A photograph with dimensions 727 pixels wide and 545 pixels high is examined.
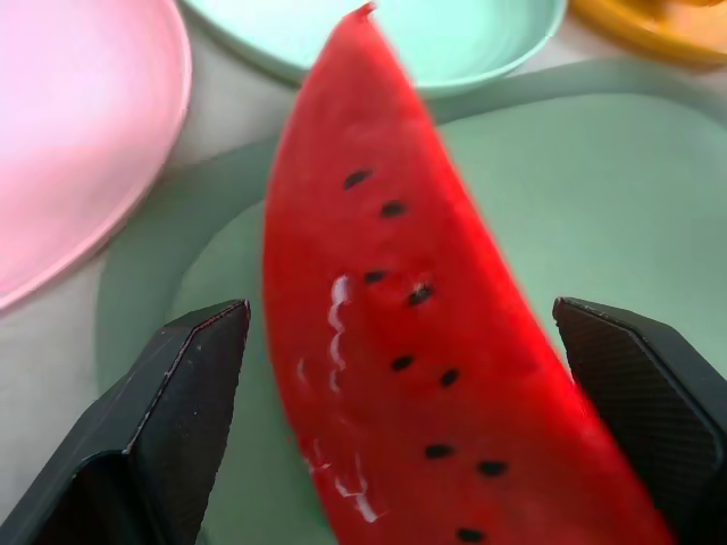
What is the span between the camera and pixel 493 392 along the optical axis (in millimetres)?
71

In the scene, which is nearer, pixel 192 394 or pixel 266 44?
pixel 192 394

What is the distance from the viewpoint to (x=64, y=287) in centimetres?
13.0

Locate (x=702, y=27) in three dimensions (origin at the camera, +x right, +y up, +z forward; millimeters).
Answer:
(195, 143, 253)

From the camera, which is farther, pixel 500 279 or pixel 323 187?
pixel 323 187

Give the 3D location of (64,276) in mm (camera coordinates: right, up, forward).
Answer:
(-89, 0, 132)

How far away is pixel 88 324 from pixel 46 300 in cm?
1.4

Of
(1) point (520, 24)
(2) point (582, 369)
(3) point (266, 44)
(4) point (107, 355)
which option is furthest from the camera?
(1) point (520, 24)

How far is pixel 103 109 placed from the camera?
0.506 ft

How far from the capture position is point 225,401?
0.286 feet

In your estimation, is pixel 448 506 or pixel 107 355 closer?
pixel 448 506

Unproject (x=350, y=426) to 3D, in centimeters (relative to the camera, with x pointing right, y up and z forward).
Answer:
(-0.3, -3.4, 10.0)

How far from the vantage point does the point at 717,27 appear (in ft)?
0.842

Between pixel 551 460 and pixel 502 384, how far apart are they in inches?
0.49

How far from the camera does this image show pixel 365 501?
0.098m

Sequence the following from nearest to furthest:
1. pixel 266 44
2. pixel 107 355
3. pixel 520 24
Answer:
pixel 107 355 → pixel 266 44 → pixel 520 24

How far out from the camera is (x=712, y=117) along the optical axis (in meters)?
0.232

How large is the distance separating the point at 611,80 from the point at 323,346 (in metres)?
0.219

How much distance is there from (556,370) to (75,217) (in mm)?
137

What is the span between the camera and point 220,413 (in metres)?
0.083

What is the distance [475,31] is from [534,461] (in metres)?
0.215

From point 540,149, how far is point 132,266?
6.61 inches

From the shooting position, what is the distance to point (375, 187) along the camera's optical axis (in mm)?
89
